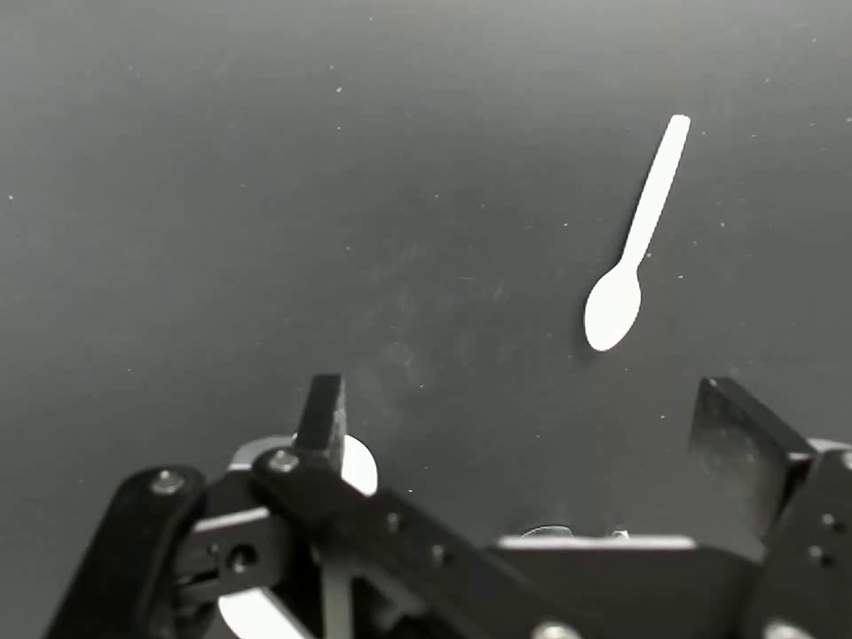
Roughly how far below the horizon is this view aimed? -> about 69 degrees
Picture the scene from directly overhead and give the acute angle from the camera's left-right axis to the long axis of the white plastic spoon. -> about 72 degrees
